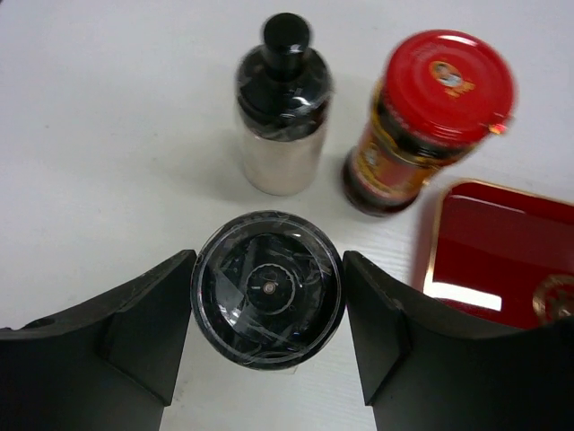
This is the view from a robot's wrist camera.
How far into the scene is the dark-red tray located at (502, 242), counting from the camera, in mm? 286 mm
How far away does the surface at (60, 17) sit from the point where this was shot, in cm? 35 cm
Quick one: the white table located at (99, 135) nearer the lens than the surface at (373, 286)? No
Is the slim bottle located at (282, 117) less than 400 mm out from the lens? Yes
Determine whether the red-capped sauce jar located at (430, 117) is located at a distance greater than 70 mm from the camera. Yes
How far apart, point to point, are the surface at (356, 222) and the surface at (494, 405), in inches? 10 in
